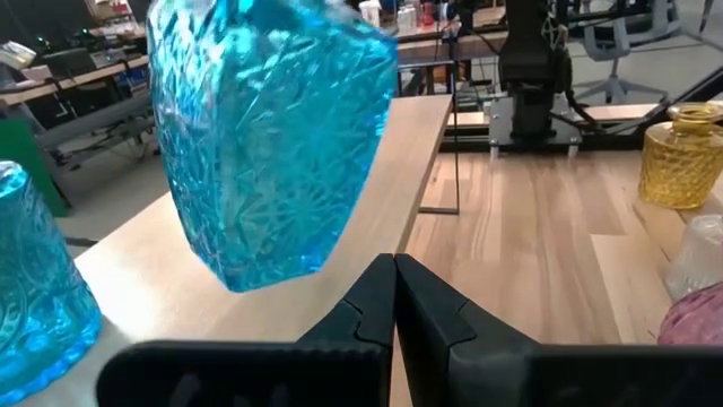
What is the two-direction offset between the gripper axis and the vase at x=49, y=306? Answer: 13.2 cm to the left, 2.9 cm down
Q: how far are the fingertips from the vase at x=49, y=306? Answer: 13.7 cm
